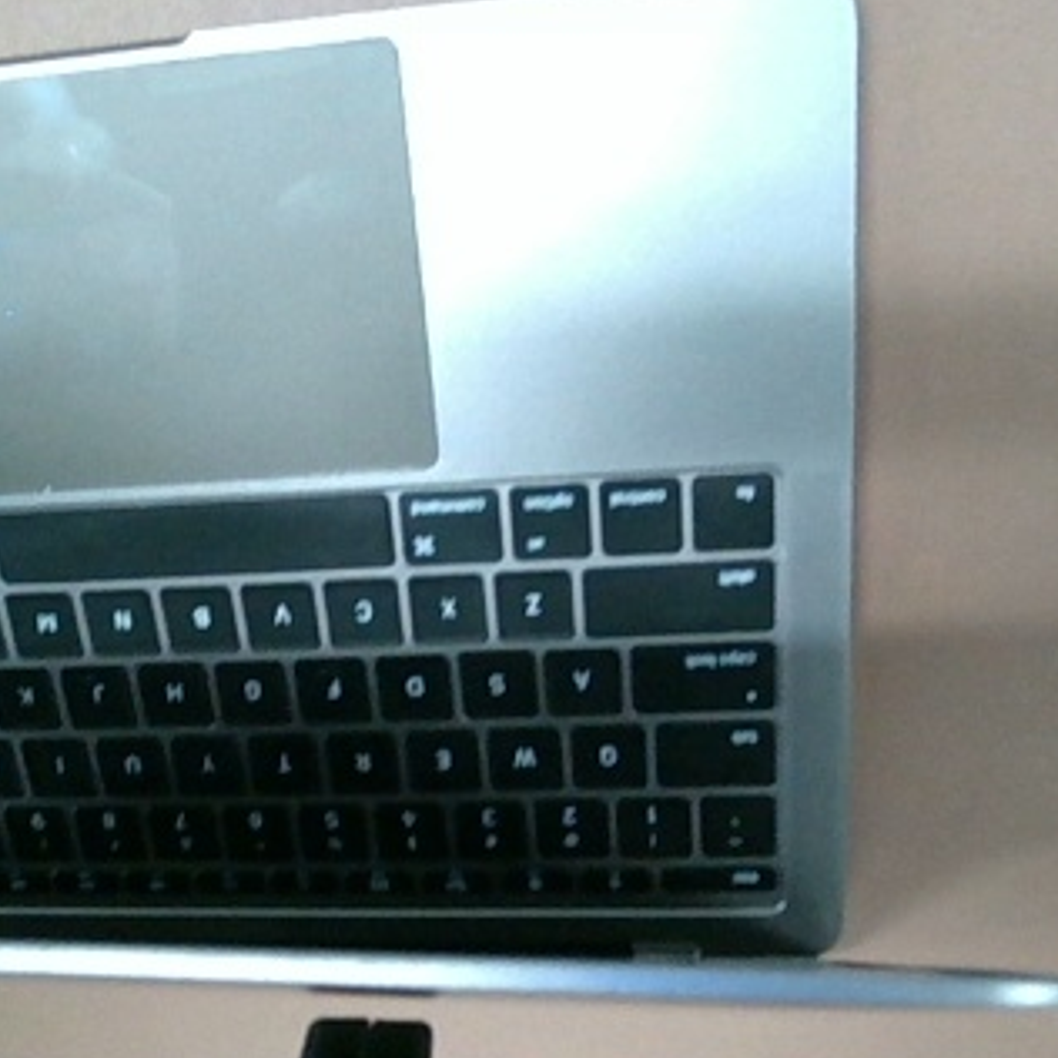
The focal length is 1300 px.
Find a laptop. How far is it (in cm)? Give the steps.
Pixel: (232, 497)
Endpoints: (136, 49), (228, 972)
Span in the image = √((228 - 136)² + (972 - 49)²) = 928 px
Physical span ≈ 20.7 cm
Distance = focal length × physical span / span in the image = 1300 × 20.7 / 928 = 29.0 cm
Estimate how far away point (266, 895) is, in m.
0.32
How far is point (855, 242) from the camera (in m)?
0.25
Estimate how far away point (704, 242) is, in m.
0.25
